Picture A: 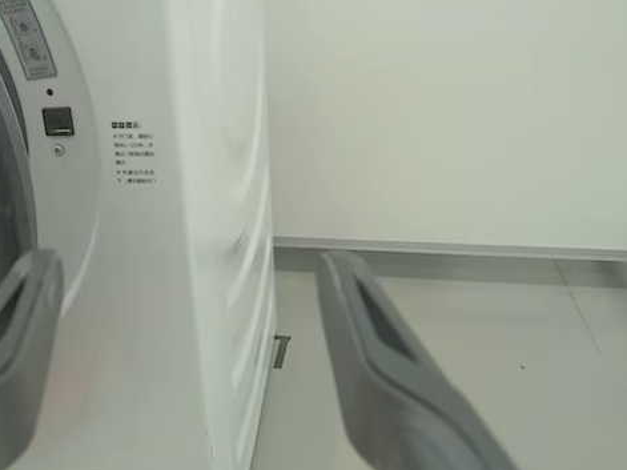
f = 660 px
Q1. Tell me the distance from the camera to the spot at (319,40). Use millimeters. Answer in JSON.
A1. {"value_mm": 949}

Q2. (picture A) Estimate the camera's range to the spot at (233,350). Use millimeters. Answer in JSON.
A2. {"value_mm": 623}

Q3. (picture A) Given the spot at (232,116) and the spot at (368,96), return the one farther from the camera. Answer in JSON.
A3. {"value": "spot at (368,96)"}

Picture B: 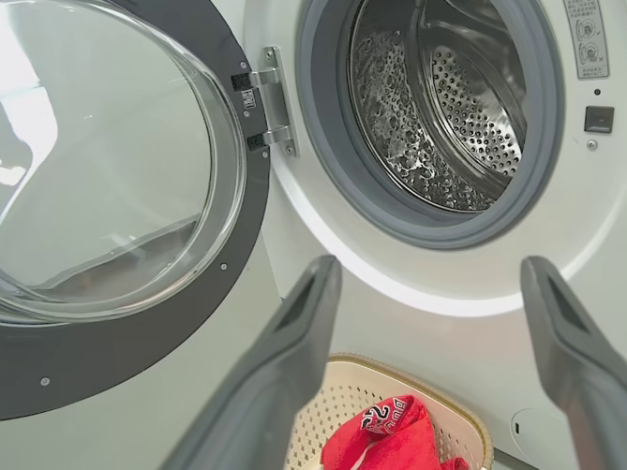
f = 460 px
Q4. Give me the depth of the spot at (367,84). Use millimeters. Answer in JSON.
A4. {"value_mm": 543}

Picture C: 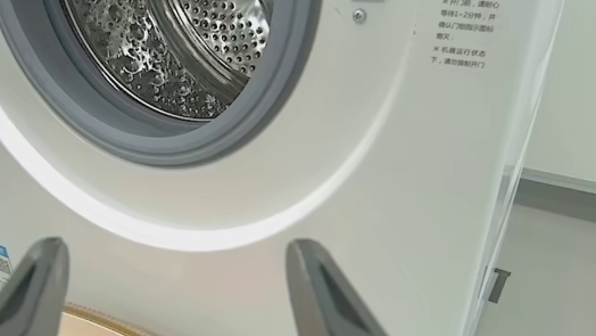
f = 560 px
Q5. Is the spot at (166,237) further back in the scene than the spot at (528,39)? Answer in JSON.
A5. {"value": true}

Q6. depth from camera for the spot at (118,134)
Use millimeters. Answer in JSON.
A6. {"value_mm": 501}

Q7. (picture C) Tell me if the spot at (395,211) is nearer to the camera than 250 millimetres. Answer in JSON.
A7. {"value": false}

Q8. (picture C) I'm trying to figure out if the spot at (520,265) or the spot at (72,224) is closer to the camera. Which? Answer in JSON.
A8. {"value": "spot at (72,224)"}

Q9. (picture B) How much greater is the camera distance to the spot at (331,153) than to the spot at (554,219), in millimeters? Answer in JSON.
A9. {"value_mm": 183}

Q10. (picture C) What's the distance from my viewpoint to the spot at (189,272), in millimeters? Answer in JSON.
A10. {"value_mm": 505}

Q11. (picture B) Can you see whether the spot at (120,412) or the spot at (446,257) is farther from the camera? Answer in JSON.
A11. {"value": "spot at (120,412)"}

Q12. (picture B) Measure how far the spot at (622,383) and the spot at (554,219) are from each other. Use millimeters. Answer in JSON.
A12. {"value_mm": 372}

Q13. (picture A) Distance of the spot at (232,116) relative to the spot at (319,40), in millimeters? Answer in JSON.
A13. {"value_mm": 379}

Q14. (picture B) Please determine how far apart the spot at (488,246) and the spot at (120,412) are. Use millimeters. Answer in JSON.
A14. {"value_mm": 703}

